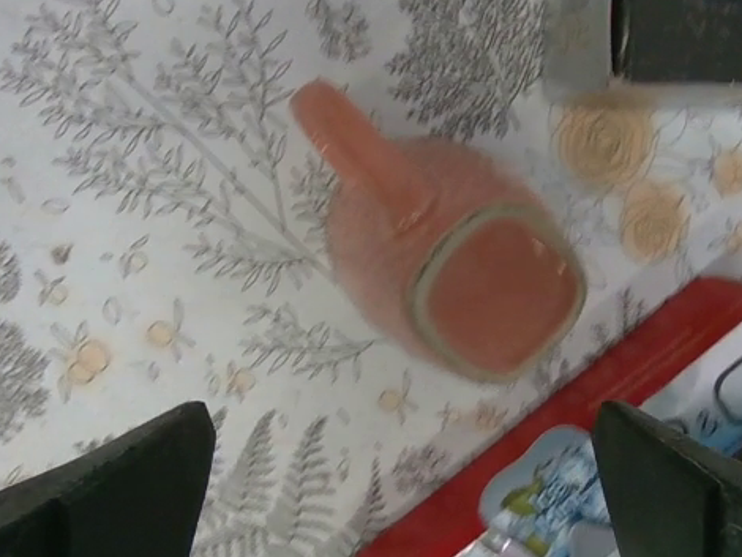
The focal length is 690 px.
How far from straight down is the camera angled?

~17°.

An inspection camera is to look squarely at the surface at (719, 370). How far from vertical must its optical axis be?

~6°.

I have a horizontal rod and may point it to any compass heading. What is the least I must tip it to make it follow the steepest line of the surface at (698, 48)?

~1°.

